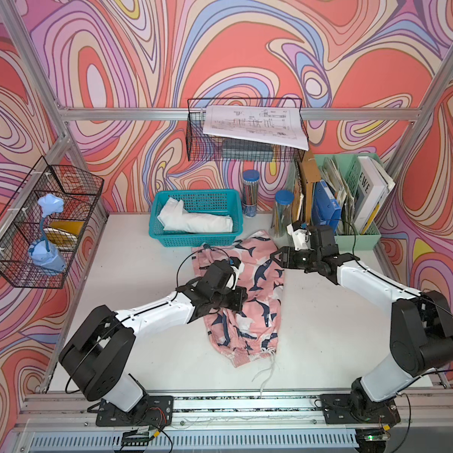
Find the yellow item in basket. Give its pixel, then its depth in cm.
(65, 234), 71.8 cm
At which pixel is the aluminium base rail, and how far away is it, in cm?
(285, 423), 73.5 cm
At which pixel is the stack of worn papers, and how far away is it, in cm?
(347, 222), 102.0 cm
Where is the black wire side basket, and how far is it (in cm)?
(44, 233), 71.5 cm
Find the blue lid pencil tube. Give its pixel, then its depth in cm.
(251, 184), 109.3 cm
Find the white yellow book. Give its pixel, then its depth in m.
(375, 184), 0.944 m
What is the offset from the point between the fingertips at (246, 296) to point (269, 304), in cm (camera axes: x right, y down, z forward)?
7.7, 3.2, 4.1
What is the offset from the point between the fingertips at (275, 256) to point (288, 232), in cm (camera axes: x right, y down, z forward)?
3.1, -7.9, -5.9
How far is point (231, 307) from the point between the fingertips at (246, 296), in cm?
10.5
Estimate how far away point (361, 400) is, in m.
0.657
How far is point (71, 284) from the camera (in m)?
1.017
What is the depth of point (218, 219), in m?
1.094
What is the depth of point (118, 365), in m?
0.448
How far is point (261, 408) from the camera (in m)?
0.763
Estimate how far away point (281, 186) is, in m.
1.168
